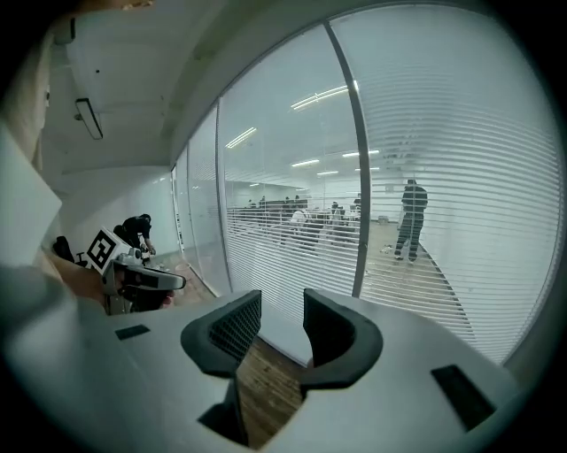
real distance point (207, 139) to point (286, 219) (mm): 1379
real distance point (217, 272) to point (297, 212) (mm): 1414
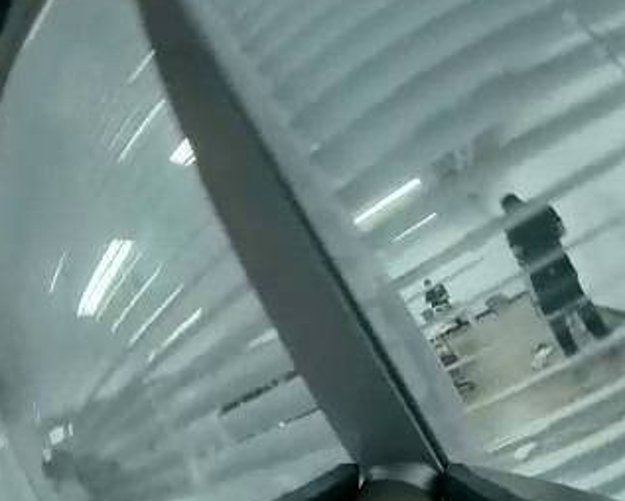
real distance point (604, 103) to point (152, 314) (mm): 267
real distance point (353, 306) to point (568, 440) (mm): 112
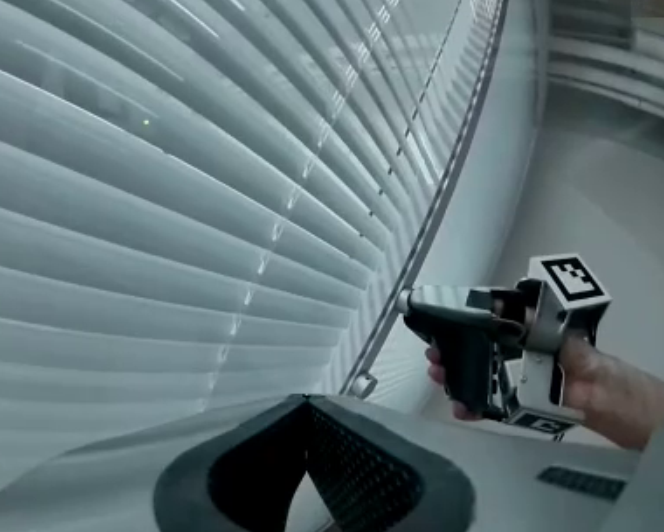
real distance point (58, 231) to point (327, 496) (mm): 149
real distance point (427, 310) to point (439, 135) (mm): 190
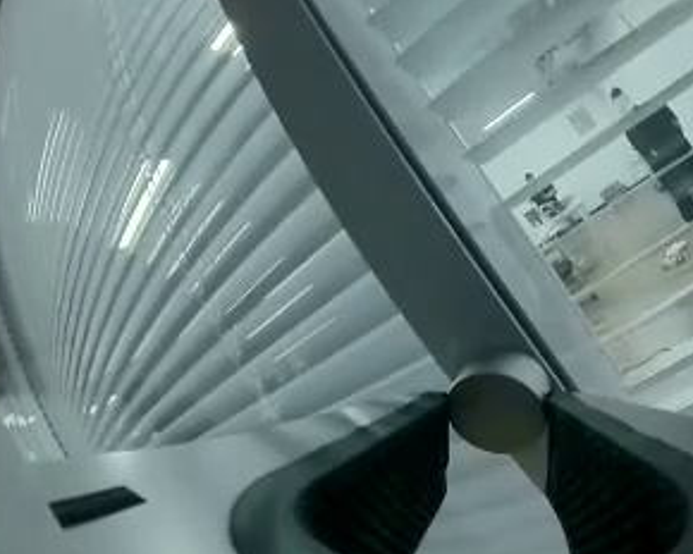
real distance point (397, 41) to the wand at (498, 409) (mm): 132
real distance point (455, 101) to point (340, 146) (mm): 45
